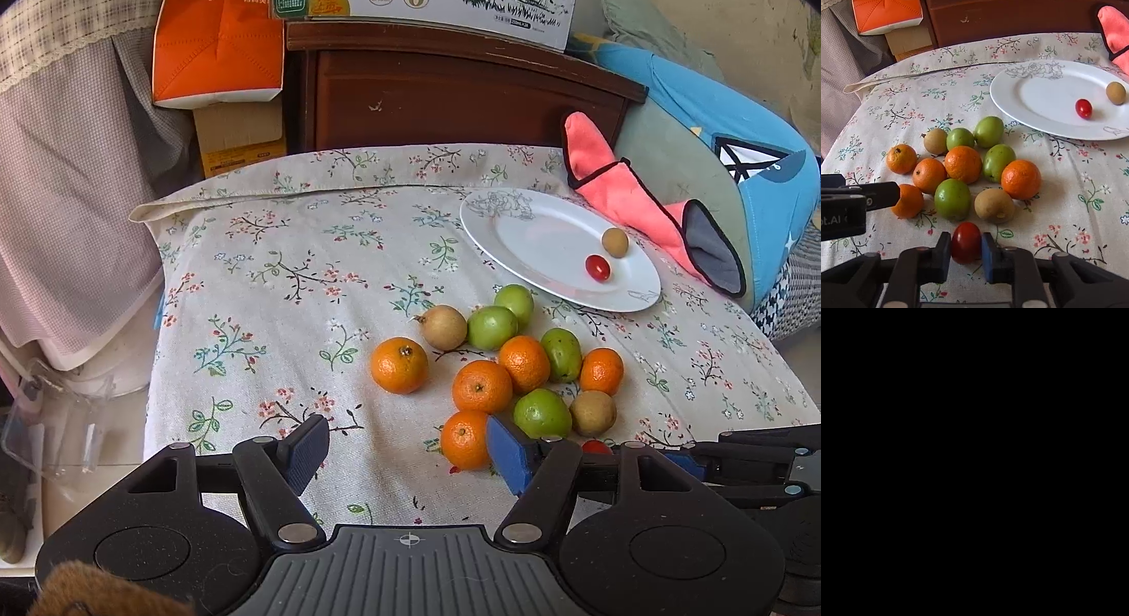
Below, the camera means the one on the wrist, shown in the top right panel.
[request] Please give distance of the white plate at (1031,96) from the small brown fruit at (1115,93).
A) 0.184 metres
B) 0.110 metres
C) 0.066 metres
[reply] B)
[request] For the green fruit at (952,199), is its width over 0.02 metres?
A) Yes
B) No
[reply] A)
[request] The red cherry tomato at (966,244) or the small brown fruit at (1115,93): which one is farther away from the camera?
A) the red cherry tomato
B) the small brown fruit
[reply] B)
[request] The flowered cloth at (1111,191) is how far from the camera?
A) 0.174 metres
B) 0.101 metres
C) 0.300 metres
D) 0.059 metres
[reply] A)
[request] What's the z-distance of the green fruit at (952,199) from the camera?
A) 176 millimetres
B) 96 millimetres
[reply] A)
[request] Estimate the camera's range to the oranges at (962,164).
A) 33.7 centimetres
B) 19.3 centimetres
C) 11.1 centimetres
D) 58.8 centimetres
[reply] B)
